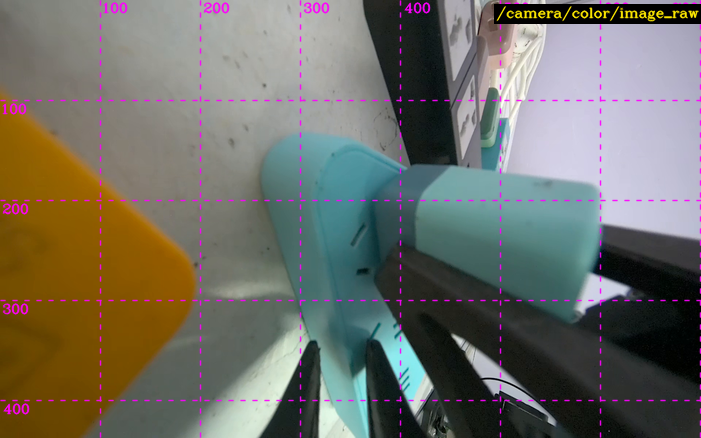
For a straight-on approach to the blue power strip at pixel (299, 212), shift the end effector 12 mm left and 57 mm up.
